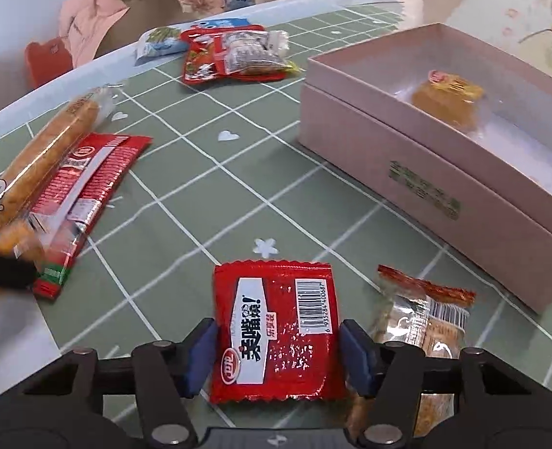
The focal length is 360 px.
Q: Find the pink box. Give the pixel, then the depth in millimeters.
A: (443, 187), 179 millimetres
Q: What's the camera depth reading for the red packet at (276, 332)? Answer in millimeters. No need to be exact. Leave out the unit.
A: 133
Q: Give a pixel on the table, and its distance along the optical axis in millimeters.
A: (196, 187), 227 millimetres
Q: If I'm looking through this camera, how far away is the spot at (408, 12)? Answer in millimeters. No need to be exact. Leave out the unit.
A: 521
